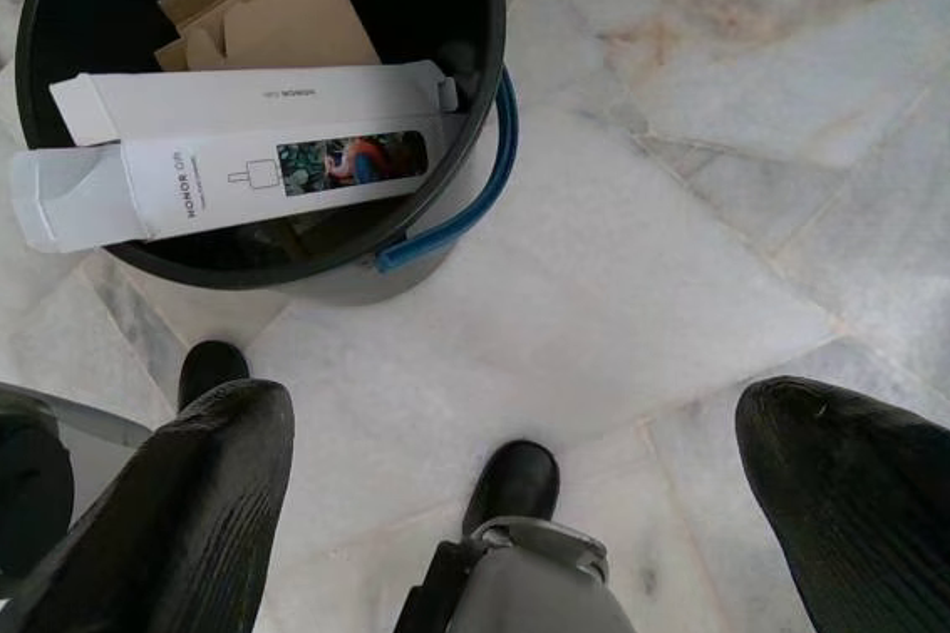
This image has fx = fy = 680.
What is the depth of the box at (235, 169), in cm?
45.9
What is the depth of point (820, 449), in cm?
8.0
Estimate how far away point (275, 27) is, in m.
0.48
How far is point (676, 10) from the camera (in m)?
0.61
